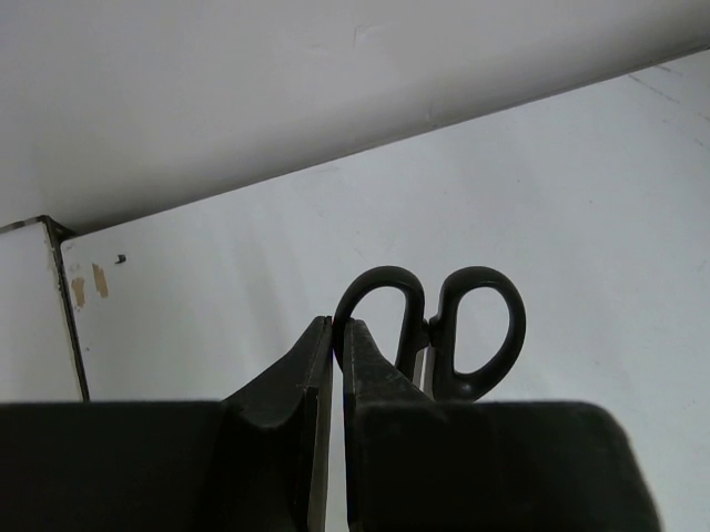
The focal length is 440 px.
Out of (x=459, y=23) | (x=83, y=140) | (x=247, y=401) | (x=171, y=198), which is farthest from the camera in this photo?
(x=171, y=198)

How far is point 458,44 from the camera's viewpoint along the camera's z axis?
358 mm

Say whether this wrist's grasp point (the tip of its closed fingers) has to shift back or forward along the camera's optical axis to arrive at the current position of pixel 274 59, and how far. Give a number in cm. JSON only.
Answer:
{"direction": "forward", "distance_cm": 15.0}

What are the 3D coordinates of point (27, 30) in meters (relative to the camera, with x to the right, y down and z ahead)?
(-0.171, -0.125, 0.222)

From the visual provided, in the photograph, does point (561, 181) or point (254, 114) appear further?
point (561, 181)

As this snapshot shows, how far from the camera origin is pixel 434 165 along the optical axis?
1.324ft

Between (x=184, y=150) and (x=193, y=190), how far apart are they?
50mm

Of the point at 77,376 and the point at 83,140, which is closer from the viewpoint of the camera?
the point at 83,140

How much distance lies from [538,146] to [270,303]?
0.956 ft

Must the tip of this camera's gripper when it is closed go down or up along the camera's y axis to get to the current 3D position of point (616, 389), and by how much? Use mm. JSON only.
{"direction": "down", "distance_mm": 82}

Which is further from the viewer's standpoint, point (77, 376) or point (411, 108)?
point (411, 108)

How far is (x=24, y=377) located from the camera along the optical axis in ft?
1.107

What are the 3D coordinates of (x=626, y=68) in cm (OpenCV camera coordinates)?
(28.9, -22.0, 46.2)

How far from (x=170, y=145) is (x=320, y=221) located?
135mm

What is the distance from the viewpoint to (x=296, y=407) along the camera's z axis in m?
0.070

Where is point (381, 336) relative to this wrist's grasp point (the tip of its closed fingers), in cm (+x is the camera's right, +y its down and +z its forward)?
(2.5, 3.7, 21.1)

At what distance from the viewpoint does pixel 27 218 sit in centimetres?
36.2

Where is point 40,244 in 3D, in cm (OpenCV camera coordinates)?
(-26.9, -2.4, 36.4)

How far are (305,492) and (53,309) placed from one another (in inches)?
14.39

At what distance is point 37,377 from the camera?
33.8 centimetres

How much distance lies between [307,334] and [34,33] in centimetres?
23.5

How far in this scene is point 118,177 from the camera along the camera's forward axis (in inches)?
14.06

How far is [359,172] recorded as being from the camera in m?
0.398

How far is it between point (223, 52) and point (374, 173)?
16.5cm

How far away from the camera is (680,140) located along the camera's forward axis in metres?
0.425

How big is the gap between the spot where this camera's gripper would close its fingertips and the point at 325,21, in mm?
229

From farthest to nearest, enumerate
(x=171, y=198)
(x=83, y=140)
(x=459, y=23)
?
(x=171, y=198) > (x=459, y=23) > (x=83, y=140)
